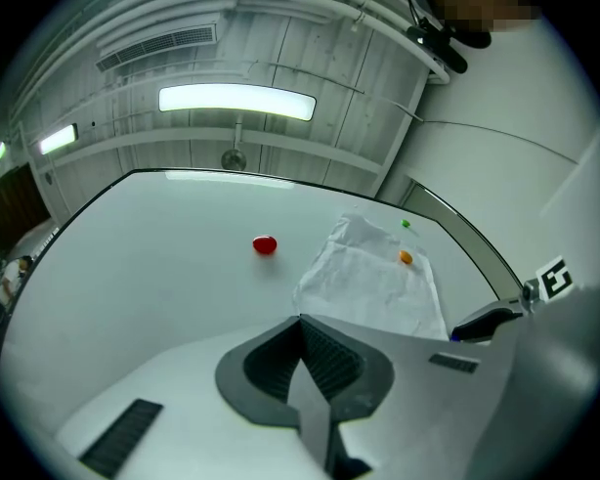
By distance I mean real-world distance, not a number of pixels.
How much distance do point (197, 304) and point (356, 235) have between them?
25.4cm

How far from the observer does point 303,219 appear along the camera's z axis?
0.838 feet

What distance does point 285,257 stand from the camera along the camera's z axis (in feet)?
0.600

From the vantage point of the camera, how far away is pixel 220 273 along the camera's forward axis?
14.4cm

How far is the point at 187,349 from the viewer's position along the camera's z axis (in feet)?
0.288

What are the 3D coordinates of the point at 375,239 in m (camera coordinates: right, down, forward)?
(0.147, -0.002, 0.267)

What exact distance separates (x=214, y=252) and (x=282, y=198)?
0.588ft

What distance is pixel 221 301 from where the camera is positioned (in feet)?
0.403

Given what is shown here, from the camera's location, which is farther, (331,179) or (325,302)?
(331,179)

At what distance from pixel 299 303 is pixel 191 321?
103 millimetres

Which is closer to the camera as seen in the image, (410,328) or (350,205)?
(410,328)

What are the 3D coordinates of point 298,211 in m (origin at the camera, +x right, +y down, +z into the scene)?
(-0.003, -0.053, 0.272)

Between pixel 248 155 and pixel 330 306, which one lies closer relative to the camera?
pixel 330 306

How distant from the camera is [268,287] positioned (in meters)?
0.147

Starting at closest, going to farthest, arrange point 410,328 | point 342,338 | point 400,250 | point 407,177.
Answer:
point 342,338, point 410,328, point 400,250, point 407,177

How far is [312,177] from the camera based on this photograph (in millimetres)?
1579

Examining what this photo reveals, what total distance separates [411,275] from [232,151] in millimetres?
1227

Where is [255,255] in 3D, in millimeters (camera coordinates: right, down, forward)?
(-54, 19, 173)

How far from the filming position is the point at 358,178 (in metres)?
1.622

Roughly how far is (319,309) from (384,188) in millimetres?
1900

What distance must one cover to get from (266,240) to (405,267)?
23.6cm

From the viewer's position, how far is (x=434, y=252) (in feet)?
1.001

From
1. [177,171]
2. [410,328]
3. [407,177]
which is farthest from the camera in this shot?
[407,177]
